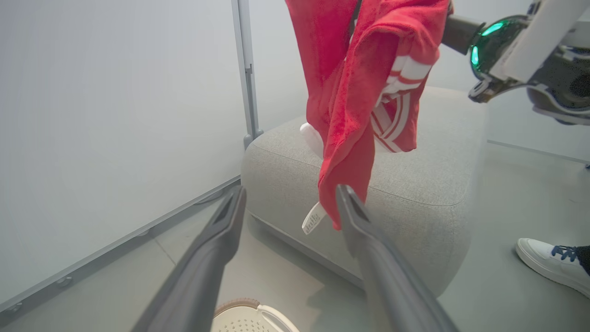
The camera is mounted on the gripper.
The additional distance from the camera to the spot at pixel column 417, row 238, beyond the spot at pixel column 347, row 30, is 195 mm.
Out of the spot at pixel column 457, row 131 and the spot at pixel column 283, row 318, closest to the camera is the spot at pixel column 283, row 318.
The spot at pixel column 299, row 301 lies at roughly 544 mm from the camera.
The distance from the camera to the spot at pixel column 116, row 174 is 576 mm.
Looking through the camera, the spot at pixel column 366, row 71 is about 133 mm away.
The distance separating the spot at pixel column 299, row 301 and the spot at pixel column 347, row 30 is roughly 582 mm.
